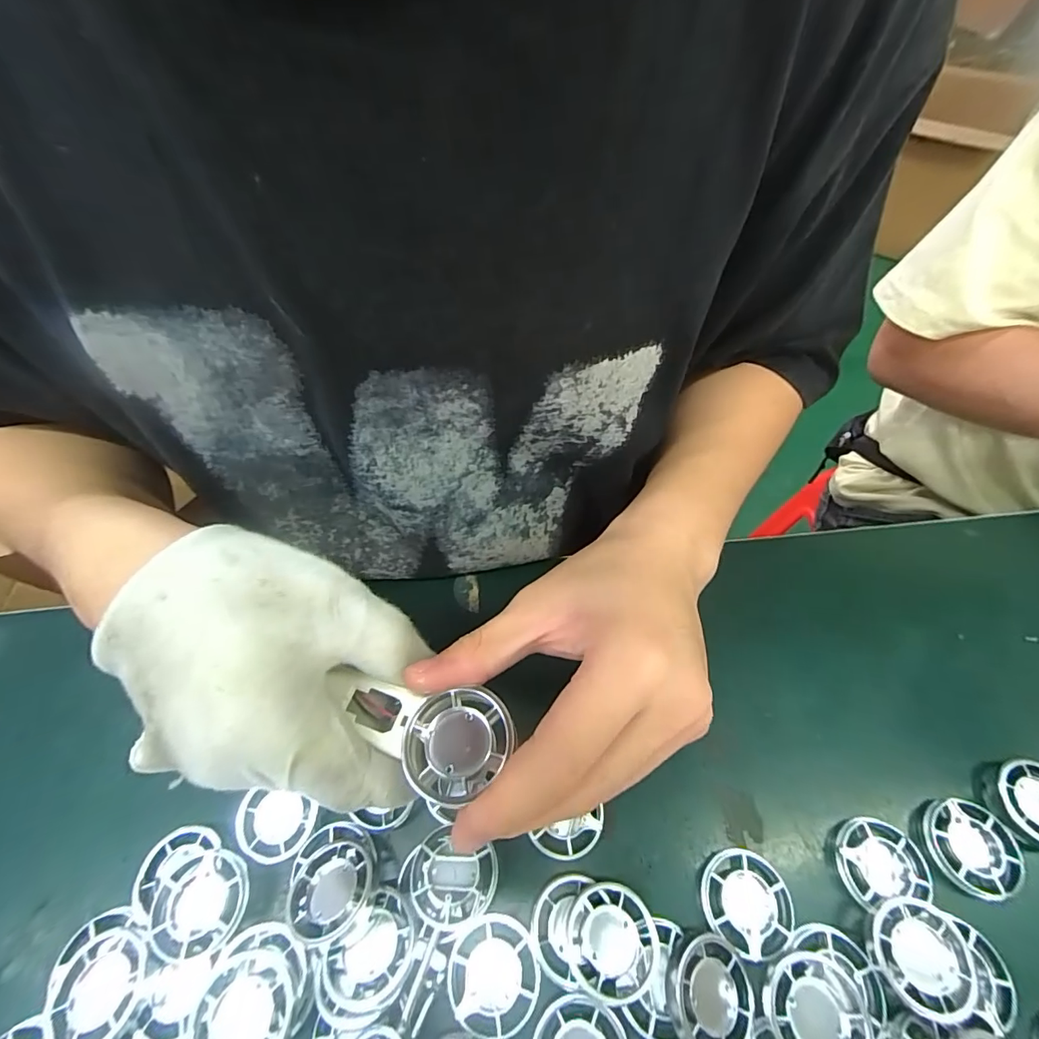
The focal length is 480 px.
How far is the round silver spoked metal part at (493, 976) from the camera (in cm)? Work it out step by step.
Edge pixels: (493, 913), (493, 1038)
Physical size ≈ 5.4 cm
Size in the image = 1038 − 913 = 125 px
Distance from the camera = focal length × physical size ÷ size in the image = 480 × 5.4 ÷ 125 = 20.7 cm
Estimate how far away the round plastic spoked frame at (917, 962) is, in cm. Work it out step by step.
Edge pixels: (883, 903), (968, 1017)
Physical size ≈ 6.1 cm
Size in the image = √((968 − 883)² + (1017 − 903)²) = 142 px
Distance from the camera = focal length × physical size ÷ size in the image = 480 × 6.1 ÷ 142 = 20.6 cm
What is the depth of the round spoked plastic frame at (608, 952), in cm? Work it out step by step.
Edge pixels: (613, 882), (613, 1006)
Physical size ≈ 5.4 cm
Size in the image = 1006 − 882 = 124 px
Distance from the camera = focal length × physical size ÷ size in the image = 480 × 5.4 ÷ 124 = 20.9 cm
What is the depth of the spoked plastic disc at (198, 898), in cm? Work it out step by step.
Edge pixels: (208, 849), (208, 953)
Physical size ≈ 4.6 cm
Size in the image = 953 − 849 = 104 px
Distance from the camera = focal length × physical size ÷ size in the image = 480 × 4.6 ÷ 104 = 21.2 cm
